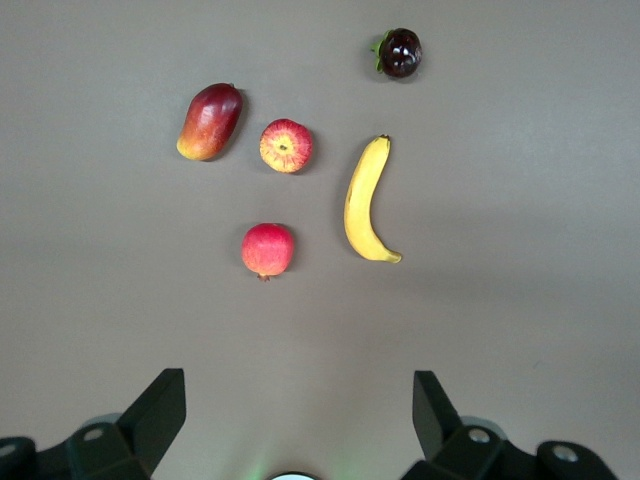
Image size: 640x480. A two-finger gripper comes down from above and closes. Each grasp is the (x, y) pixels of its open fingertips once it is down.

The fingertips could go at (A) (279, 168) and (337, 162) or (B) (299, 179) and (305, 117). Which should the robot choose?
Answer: B

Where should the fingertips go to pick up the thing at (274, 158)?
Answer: [[280, 177], [294, 114]]

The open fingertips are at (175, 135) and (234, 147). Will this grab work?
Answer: Yes

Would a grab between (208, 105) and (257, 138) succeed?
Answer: No

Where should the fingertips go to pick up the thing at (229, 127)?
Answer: [[185, 108], [238, 136]]

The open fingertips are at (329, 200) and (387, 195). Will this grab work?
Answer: Yes

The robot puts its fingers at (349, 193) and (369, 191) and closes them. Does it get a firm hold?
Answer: No

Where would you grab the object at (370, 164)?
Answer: [[337, 208], [376, 203]]

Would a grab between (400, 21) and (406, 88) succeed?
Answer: Yes

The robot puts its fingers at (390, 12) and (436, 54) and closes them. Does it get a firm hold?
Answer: No

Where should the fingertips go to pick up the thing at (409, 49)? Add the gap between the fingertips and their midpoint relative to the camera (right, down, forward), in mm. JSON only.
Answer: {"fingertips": [[369, 41], [423, 71]], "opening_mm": 85, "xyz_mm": [101, -260, 533]}

